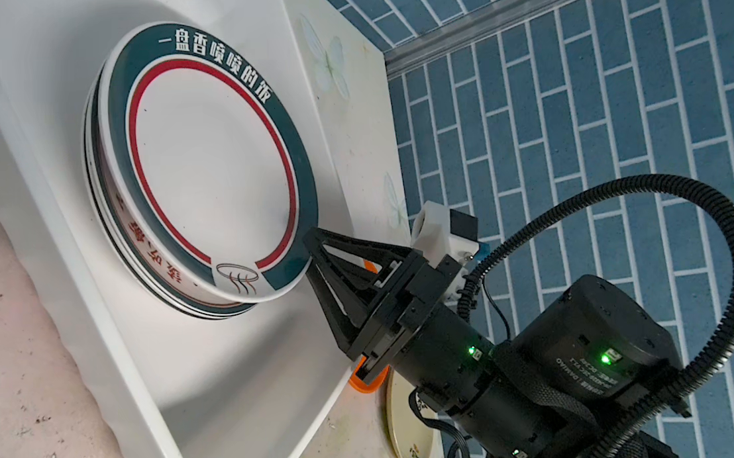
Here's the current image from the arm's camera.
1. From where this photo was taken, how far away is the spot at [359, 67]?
677 mm.
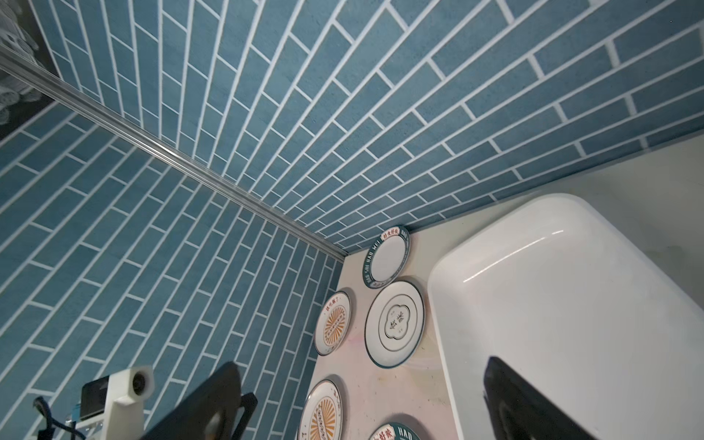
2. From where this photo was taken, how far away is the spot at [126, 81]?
519 mm.
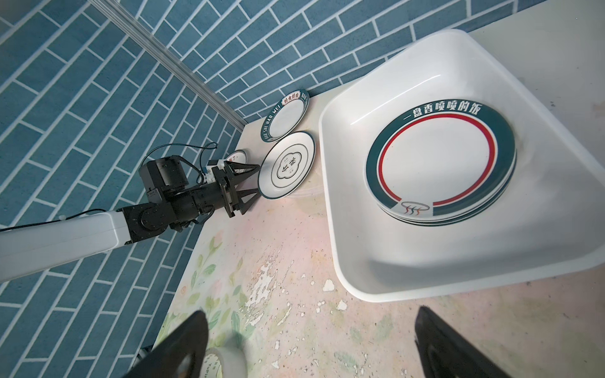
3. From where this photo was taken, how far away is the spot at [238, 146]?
761 mm.
